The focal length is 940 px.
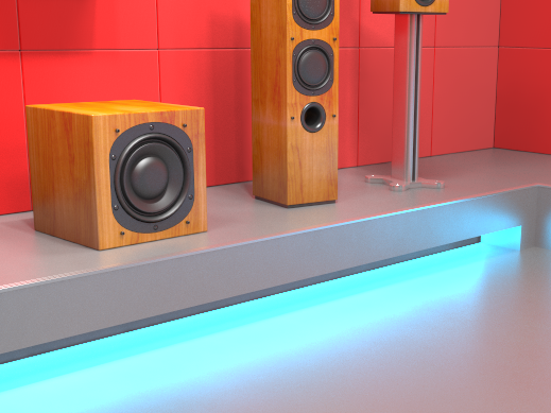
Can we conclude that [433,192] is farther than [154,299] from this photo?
Yes

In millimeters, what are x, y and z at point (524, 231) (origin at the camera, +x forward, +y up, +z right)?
(3610, -97, 974)

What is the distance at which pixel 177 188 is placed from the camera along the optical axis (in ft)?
8.87

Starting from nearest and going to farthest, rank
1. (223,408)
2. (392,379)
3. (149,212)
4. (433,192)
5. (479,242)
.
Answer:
(223,408)
(392,379)
(149,212)
(433,192)
(479,242)

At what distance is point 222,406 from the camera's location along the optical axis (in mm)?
2144

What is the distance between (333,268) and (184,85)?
942mm

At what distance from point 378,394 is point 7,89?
155 centimetres

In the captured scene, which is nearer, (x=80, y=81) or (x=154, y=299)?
(x=154, y=299)

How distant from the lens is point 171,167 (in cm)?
270

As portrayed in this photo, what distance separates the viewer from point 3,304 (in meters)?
2.21

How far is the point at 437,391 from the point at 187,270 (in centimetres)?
76

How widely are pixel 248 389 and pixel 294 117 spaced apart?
44.3 inches

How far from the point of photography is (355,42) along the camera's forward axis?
3.96m

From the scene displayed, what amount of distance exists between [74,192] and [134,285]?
1.14ft

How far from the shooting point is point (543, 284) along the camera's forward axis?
10.3ft

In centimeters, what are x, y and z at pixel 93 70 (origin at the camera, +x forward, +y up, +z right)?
(318, 44, -59)

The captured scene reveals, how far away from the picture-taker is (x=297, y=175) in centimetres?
314

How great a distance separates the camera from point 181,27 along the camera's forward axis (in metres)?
3.38

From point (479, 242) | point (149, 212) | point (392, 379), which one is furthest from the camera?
point (479, 242)

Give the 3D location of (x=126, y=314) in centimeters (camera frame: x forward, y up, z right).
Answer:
(243, -28, -38)

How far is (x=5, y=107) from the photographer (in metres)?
3.00

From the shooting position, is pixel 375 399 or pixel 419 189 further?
pixel 419 189

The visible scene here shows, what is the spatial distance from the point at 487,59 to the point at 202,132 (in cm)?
229
